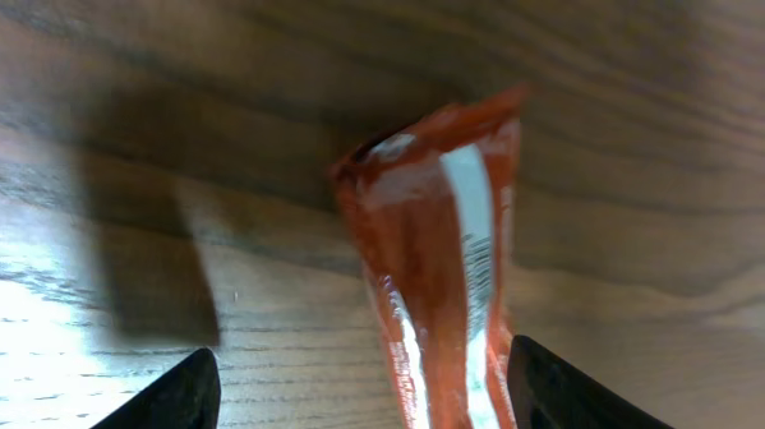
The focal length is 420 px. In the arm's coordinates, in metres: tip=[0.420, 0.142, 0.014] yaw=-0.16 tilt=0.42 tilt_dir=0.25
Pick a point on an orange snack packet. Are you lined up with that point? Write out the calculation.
Orange snack packet: pixel (423, 180)
Spot straight below the gripper: (320, 332)
Gap right in the picture ≈ 0.018 m
Gap up in the picture ≈ 0.044 m
Picture right, in the arm's axes = (cos(yaw), sin(yaw)) = (cos(-0.16), sin(-0.16)) = (0.987, -0.159)
Picture up, in the arm's axes = (-sin(yaw), cos(yaw)) = (0.159, 0.987)
Move = gap right * picture right + gap up * picture up = 0.018 * (0.987, -0.159) + 0.044 * (0.159, 0.987) = (0.025, 0.041) m
Goal = tip + move = (0.420, 0.142) + (0.025, 0.041) = (0.445, 0.183) m
Length of the move = sqrt(0.025^2 + 0.041^2) = 0.048 m
Lined up (within 0.02 m)? 0.048 >= 0.02, so no
